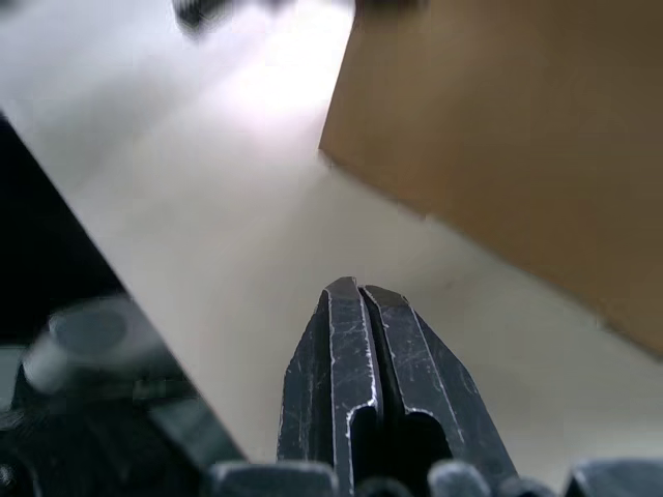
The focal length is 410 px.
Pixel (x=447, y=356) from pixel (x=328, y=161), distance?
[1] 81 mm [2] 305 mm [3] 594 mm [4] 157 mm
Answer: 4
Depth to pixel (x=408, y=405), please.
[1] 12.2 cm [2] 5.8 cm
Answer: 2
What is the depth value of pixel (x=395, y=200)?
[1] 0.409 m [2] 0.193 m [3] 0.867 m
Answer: 2
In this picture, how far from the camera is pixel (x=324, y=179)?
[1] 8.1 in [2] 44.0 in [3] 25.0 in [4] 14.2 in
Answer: 1
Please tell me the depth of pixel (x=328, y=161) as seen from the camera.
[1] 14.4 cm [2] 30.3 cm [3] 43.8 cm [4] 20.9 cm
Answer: 4
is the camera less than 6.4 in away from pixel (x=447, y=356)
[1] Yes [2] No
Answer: 1
